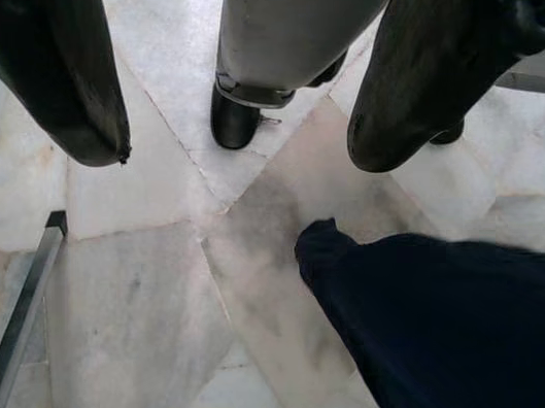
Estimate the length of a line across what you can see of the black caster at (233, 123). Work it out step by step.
True size ≈ 6.8 cm
Edge pixels: (211, 112), (253, 134)
Size in the image = sqrt((253 - 211)^2 + (134 - 112)^2) = 47 px
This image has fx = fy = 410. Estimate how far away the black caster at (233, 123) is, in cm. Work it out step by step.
Distance = focal length * true size / size in the image = 410 * 6.8 / 47 = 59.3 cm
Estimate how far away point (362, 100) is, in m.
0.101
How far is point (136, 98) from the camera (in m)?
0.613
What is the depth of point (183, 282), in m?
0.614
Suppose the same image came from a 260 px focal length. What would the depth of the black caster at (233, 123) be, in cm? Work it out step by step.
Distance = focal length * true size / size in the image = 260 * 6.8 / 47 = 37.6 cm
